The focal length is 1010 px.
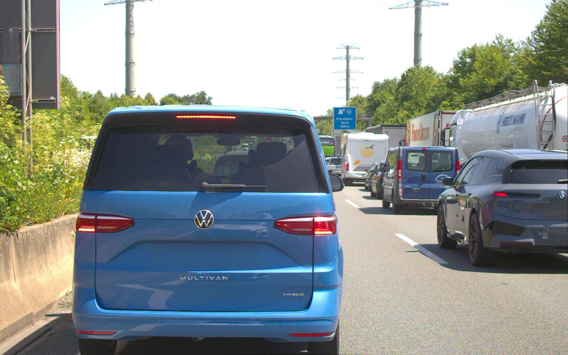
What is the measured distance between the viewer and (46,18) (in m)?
13.6

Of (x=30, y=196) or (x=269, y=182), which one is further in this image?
(x=30, y=196)

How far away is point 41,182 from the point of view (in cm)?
1163

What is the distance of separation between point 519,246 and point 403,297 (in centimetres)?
292

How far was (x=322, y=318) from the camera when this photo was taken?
21.8 ft

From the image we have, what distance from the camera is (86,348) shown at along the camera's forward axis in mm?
7420

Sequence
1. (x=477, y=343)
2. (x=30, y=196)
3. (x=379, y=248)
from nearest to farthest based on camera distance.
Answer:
(x=477, y=343), (x=30, y=196), (x=379, y=248)

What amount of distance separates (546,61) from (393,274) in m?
64.3

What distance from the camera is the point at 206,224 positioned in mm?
6396

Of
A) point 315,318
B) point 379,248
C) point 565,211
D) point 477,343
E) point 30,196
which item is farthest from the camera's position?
point 379,248

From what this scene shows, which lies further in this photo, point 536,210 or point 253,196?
point 536,210

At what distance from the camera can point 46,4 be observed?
1354cm

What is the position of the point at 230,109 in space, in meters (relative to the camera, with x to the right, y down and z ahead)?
(-0.37, -0.47, 7.39)

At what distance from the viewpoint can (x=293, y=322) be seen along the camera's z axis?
660 centimetres

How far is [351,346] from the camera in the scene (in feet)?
26.7

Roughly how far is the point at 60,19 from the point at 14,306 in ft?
18.7

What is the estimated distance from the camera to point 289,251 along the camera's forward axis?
6675 millimetres

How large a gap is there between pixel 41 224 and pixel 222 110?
4278mm

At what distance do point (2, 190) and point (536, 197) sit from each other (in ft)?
23.9

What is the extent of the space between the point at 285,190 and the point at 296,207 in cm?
13

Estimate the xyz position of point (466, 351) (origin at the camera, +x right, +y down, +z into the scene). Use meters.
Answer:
(1.47, 1.41, 8.08)

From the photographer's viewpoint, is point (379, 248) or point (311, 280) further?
point (379, 248)

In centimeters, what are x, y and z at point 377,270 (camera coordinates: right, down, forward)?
(129, 130, 1378)
